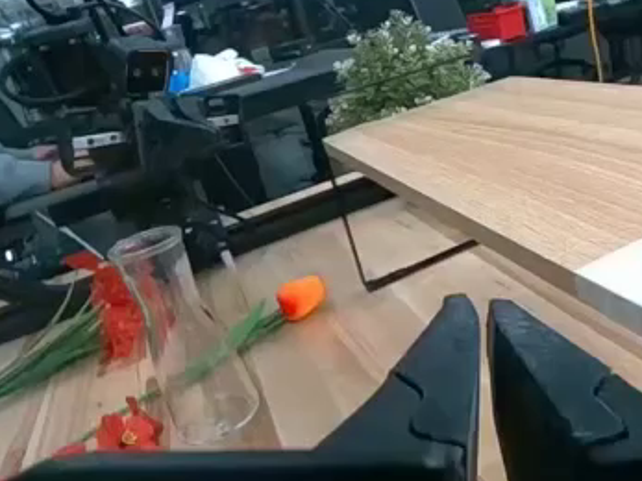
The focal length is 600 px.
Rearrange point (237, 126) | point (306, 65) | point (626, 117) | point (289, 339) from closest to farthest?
point (626, 117)
point (289, 339)
point (237, 126)
point (306, 65)

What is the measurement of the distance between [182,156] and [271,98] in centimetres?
68.6

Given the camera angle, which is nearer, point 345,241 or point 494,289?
point 494,289

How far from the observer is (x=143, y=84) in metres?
0.60

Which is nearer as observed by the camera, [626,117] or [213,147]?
[626,117]

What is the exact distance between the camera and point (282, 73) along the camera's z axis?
1.34 m

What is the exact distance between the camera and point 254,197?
1.25 meters

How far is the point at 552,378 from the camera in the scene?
0.07 metres

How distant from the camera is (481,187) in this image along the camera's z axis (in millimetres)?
300

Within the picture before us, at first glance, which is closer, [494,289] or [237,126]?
[494,289]

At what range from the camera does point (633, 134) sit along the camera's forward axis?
0.30 meters

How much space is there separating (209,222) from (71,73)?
0.21 metres

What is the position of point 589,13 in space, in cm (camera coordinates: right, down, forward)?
(121.2, -103.3, 251.5)

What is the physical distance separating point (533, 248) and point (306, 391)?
273mm

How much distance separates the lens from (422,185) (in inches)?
13.02

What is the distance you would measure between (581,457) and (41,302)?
77.5 centimetres

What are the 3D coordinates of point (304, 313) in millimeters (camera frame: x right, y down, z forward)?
(-12, 66, 559)

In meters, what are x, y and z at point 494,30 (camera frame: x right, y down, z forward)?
(0.748, -0.908, 2.467)

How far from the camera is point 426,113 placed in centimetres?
50.3

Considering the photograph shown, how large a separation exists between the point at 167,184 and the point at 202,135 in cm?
16.8

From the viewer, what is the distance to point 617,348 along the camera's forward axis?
14.73 inches

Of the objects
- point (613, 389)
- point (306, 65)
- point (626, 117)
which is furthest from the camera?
point (306, 65)

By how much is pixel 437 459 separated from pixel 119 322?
24.72 inches
